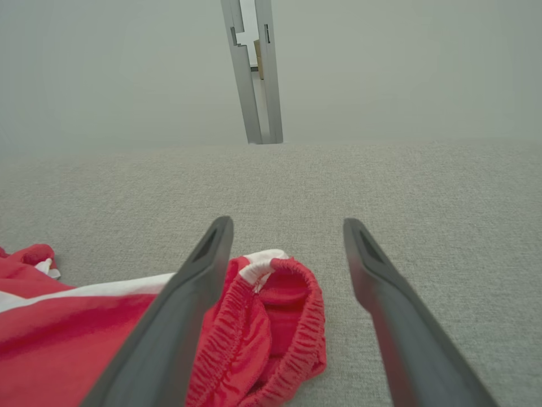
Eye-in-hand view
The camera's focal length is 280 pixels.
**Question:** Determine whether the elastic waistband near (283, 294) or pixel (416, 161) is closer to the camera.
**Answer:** elastic waistband near (283, 294)

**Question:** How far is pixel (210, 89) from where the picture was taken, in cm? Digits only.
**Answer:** 66.6

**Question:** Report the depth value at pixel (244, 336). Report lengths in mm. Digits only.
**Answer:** 149

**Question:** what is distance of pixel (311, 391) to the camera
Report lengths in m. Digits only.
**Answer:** 0.147

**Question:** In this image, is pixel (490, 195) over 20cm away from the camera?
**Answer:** yes

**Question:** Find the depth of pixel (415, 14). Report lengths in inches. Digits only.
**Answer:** 20.9

